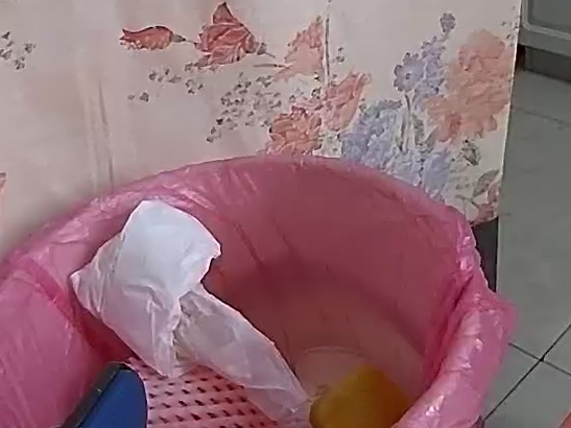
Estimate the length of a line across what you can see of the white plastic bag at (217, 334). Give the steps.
Physical size ≈ 13.7 cm
Endpoints: (113, 237), (305, 417)
Size in pixels = √((305 − 113)² + (417 − 237)²) = 263 px
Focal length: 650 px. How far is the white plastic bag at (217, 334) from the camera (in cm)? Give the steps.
Distance = focal length × physical size ÷ size in pixels = 650 × 13.7 ÷ 263 = 33.9 cm
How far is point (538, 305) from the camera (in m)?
1.197
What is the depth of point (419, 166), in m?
0.621
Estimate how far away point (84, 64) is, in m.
0.360
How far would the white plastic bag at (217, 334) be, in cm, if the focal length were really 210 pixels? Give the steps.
Distance = focal length × physical size ÷ size in pixels = 210 × 13.7 ÷ 263 = 10.9 cm
